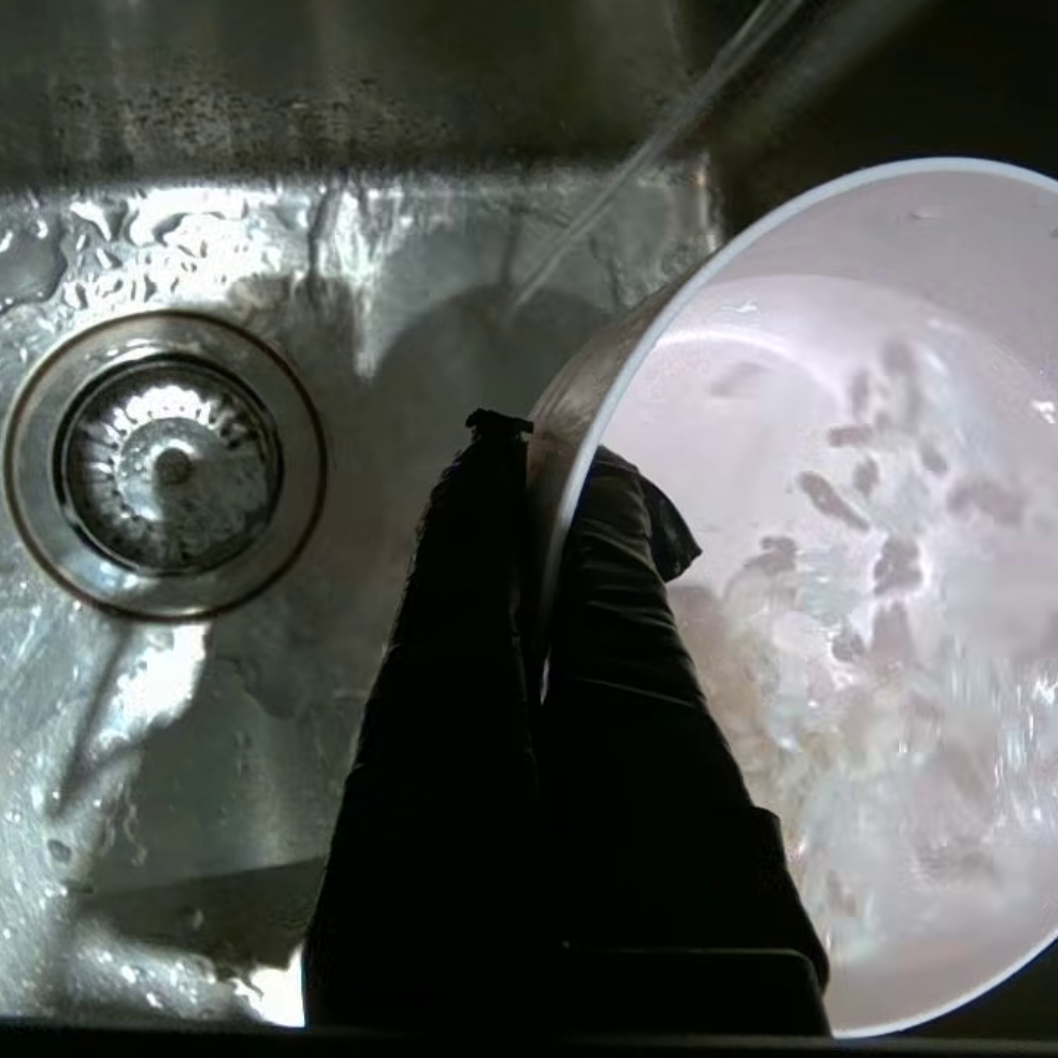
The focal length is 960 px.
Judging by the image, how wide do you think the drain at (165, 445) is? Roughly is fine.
Close to 119 mm.
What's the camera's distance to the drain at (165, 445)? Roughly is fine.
It's roughly 372 mm from the lens.
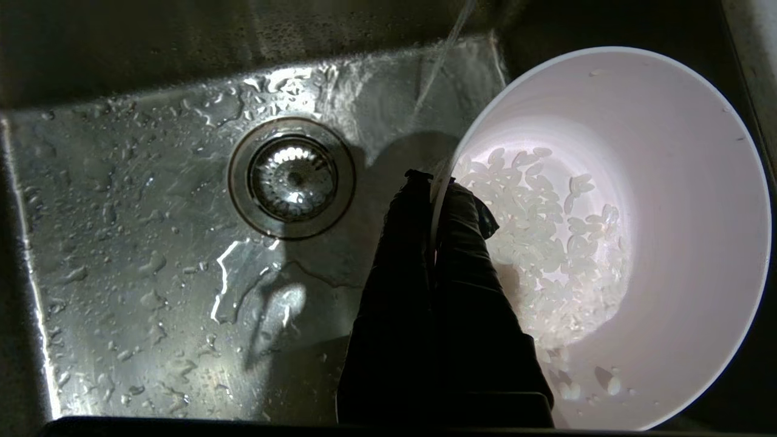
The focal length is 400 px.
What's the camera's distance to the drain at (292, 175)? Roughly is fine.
It's roughly 384 mm from the lens.
